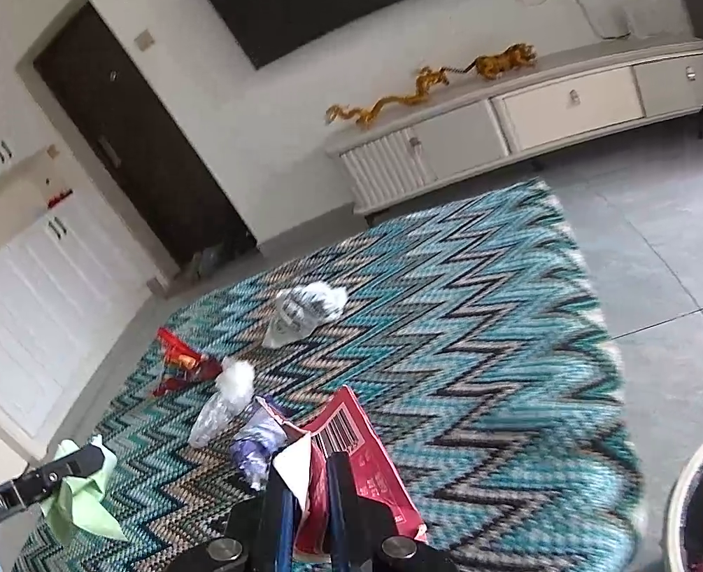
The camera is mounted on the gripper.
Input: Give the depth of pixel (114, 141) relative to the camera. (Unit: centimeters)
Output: 240.3cm.
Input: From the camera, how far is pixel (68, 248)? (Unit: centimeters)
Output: 219.5cm.
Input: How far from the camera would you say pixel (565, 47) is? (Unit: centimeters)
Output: 143.9cm.
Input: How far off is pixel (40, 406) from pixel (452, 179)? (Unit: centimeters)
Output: 221.7cm.
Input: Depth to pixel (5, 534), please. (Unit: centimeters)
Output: 118.2cm.
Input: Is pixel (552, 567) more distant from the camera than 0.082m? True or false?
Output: True.
